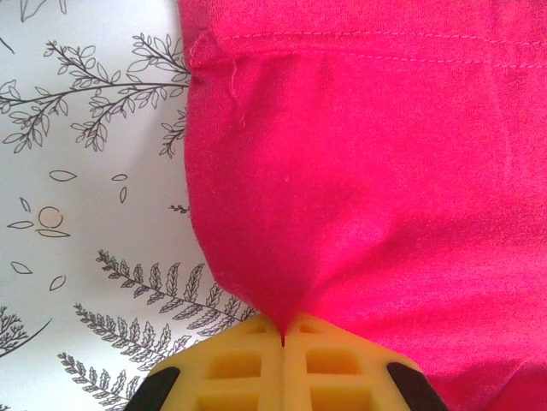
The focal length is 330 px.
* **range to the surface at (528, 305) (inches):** 4.4
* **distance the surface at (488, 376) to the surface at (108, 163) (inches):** 5.8
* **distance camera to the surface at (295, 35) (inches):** 3.9
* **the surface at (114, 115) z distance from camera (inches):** 4.1
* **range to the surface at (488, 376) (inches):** 4.5
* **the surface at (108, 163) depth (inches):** 4.2
